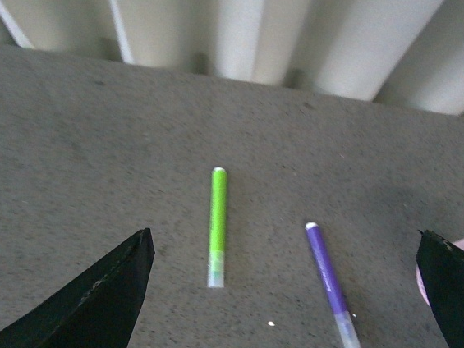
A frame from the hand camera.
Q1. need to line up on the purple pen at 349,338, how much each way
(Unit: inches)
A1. right 3.4 inches, down 9.0 inches

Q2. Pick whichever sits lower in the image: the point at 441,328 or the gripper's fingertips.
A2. the point at 441,328

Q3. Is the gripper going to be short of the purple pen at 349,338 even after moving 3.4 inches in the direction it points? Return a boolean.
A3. true

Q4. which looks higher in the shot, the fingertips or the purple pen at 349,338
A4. the fingertips

